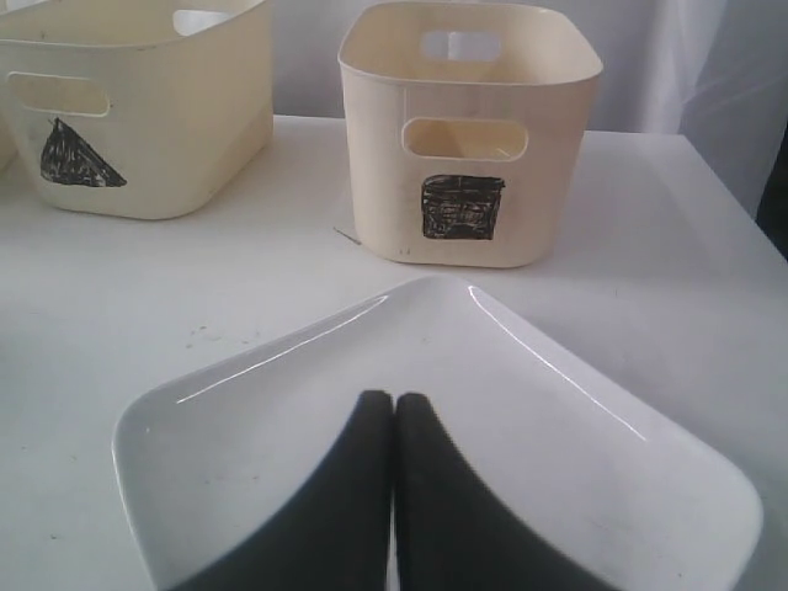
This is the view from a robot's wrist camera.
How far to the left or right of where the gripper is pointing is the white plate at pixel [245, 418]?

Left by 79mm

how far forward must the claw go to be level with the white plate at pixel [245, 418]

190mm

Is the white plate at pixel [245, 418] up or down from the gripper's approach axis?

Down

